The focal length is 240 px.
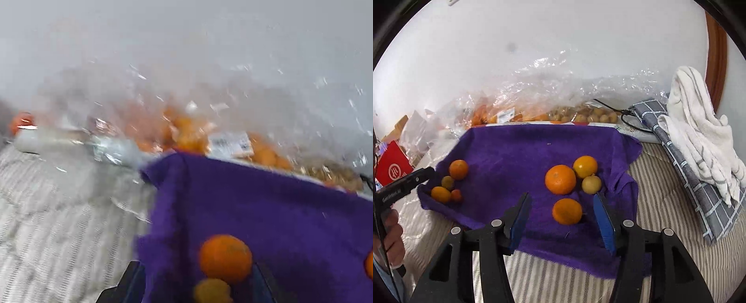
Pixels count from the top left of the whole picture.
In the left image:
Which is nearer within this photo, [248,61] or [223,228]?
[223,228]

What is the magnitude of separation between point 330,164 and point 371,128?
0.391 feet

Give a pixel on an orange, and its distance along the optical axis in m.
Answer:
[225, 257], 0.159 m

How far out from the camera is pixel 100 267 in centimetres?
16.6

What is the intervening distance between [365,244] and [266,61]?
306mm

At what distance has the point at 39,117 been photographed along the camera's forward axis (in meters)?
0.269

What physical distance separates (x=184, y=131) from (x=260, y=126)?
113 millimetres

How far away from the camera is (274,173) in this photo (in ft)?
0.902

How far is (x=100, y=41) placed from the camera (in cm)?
34.4

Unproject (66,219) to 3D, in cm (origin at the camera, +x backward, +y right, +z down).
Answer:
(-20.2, -11.3, 5.8)

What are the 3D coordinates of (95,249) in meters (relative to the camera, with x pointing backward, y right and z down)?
(-0.180, -0.077, 0.078)

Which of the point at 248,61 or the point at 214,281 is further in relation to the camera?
the point at 248,61

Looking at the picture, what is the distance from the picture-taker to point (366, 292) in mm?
172

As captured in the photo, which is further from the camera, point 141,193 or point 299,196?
point 299,196

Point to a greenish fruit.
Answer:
[212, 294]

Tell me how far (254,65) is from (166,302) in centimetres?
34.9

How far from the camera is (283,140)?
13.43 inches

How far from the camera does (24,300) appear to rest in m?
0.125

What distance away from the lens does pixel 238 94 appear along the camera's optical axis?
354mm
